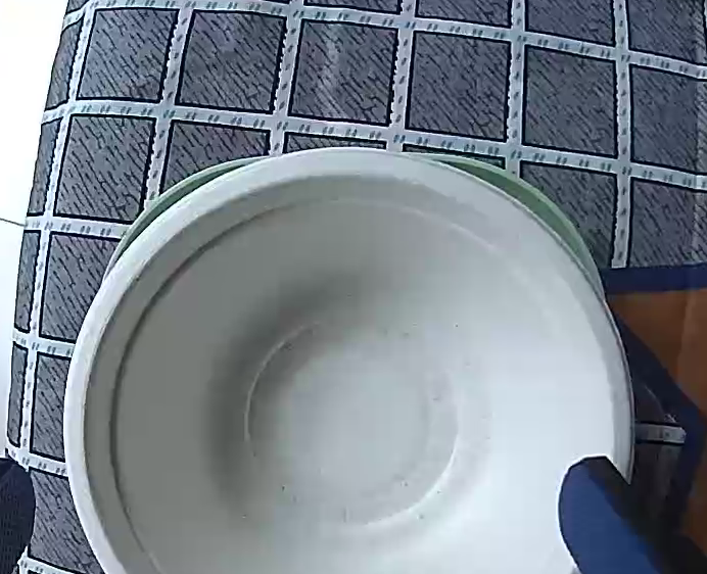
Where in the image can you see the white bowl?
(351,424)
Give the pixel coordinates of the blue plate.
No blue plate visible.
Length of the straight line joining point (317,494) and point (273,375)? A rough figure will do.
4 cm.
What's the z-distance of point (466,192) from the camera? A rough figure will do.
15 cm.
